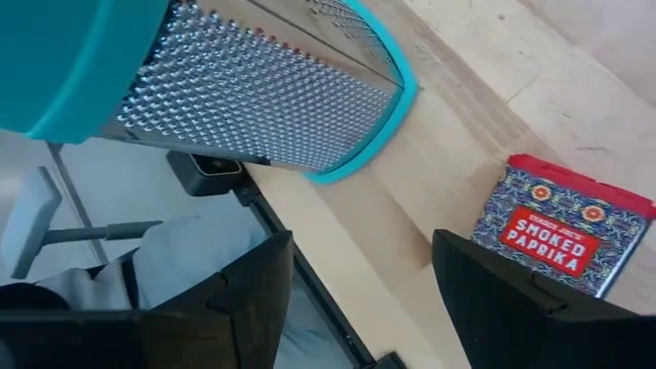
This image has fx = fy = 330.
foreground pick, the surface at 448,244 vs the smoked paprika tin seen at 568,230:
The surface at 448,244
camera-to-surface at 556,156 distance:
8 inches
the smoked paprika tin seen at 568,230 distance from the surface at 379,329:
6 inches
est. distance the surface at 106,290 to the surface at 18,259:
7 inches
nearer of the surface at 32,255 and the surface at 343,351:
The surface at 343,351
